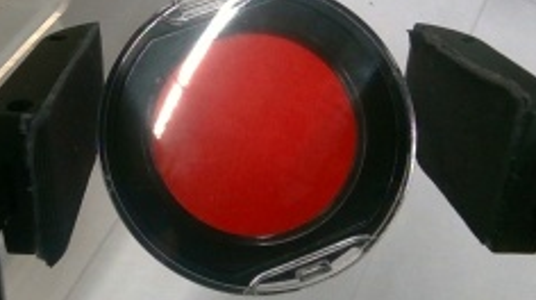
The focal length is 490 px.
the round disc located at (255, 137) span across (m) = 0.037
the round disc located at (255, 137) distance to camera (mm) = 89
